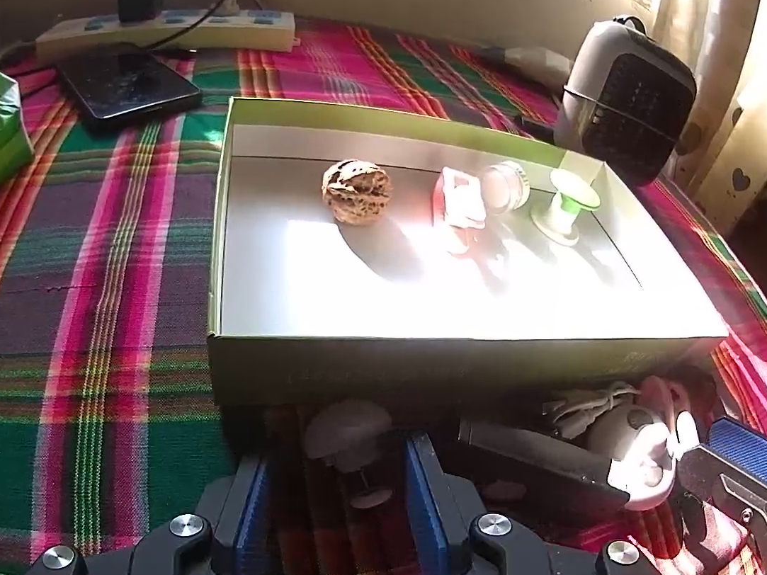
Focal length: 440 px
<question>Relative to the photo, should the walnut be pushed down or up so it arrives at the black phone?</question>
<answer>up</answer>
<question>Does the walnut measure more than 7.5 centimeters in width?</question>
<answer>no</answer>
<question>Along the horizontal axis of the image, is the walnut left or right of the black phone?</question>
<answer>right</answer>
